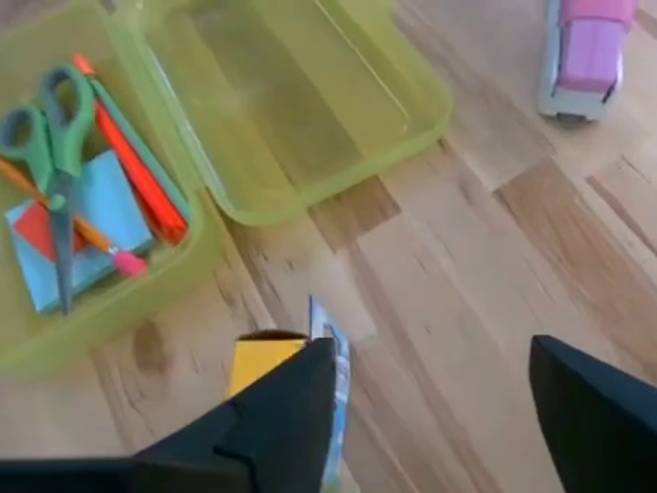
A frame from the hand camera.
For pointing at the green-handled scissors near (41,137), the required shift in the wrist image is up.
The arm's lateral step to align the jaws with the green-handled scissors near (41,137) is 227 mm left.
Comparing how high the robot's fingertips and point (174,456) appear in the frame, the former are higher.
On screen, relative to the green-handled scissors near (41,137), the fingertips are lower.
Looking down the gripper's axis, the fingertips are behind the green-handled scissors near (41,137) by 212 mm.
